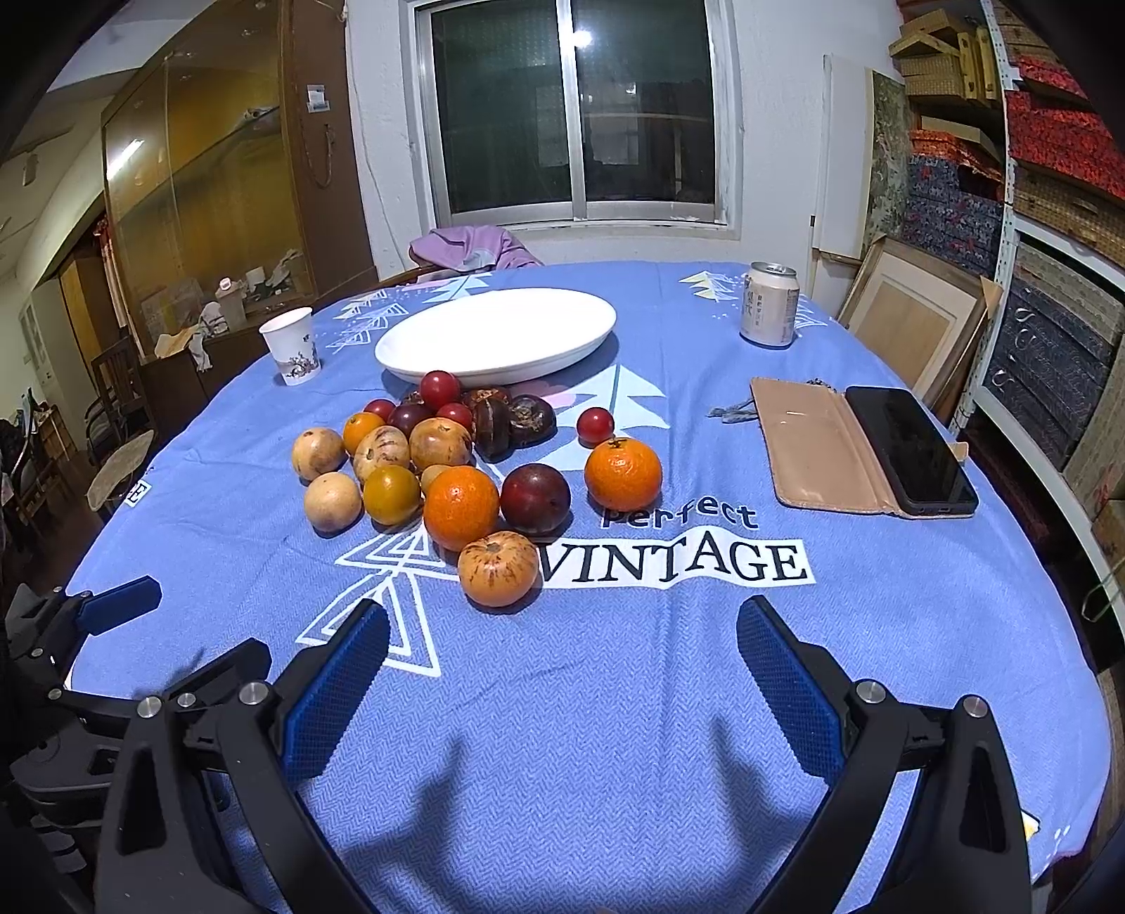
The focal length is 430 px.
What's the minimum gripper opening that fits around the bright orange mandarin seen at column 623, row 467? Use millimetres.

44 millimetres

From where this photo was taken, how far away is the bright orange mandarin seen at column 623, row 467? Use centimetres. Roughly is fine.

24 centimetres

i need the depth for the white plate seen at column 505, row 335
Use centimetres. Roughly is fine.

48 centimetres

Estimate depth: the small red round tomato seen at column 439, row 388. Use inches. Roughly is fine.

13 inches

